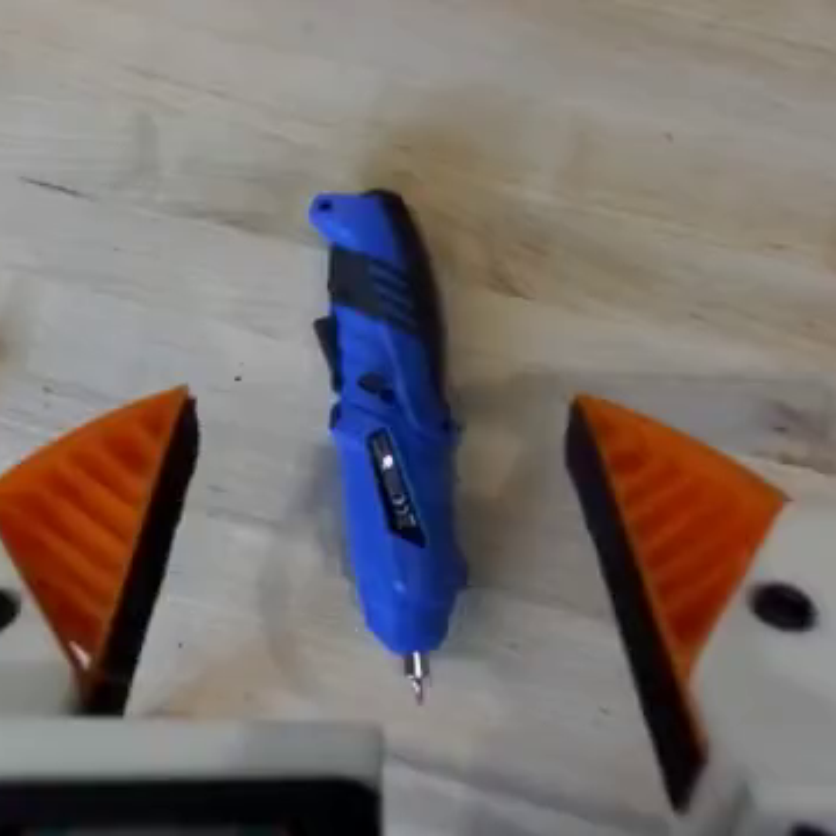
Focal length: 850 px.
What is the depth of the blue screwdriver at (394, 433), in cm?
38.0
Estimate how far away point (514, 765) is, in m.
0.392
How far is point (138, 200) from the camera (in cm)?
41.3
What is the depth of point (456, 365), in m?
0.401
